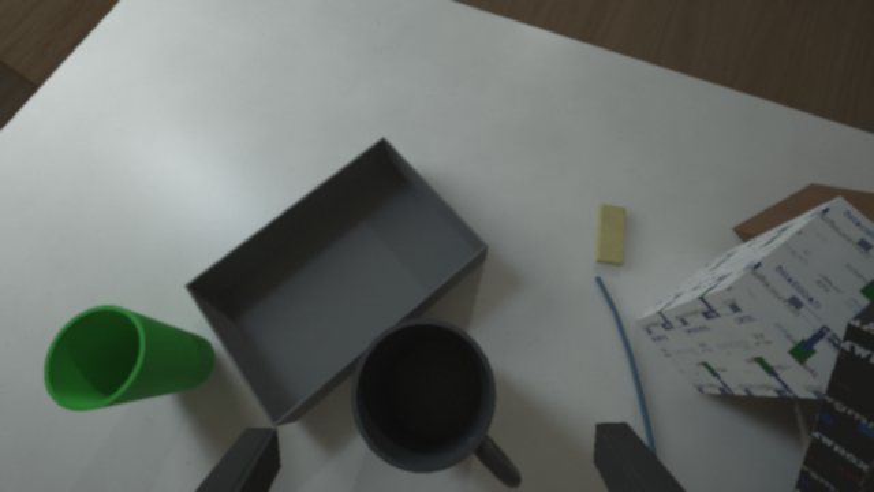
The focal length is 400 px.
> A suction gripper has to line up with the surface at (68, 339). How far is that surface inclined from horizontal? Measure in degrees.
83°.
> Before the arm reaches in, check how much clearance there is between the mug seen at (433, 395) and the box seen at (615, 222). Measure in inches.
5.2 inches.
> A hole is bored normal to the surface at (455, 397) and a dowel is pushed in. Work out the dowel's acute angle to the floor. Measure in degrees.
90°.
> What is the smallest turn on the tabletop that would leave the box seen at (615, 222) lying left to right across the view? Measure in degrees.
79°.
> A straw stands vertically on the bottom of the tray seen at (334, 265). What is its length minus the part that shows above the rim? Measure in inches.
1.5 inches.
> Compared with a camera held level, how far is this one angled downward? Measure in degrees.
71°.
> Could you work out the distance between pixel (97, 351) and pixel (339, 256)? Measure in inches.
7.2 inches.
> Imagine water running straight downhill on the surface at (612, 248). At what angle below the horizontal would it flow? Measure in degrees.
0°.
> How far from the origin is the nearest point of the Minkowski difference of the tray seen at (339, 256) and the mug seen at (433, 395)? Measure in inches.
0.6 inches.
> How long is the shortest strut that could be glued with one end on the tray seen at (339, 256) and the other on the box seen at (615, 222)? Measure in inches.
3.7 inches.
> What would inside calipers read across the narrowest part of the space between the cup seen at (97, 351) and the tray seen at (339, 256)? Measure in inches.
0.7 inches.
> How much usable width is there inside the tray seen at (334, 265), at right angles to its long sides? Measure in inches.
5.2 inches.
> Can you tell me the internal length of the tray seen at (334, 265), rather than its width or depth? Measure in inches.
7.9 inches.
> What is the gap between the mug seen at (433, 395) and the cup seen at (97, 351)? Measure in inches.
5.5 inches.
